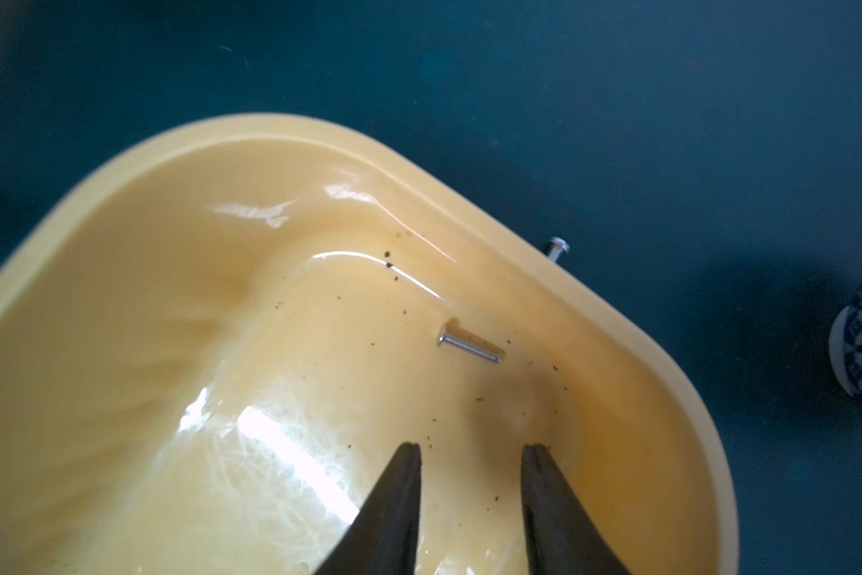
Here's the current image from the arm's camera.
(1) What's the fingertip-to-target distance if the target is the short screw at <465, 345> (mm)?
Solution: About 48mm straight-line.
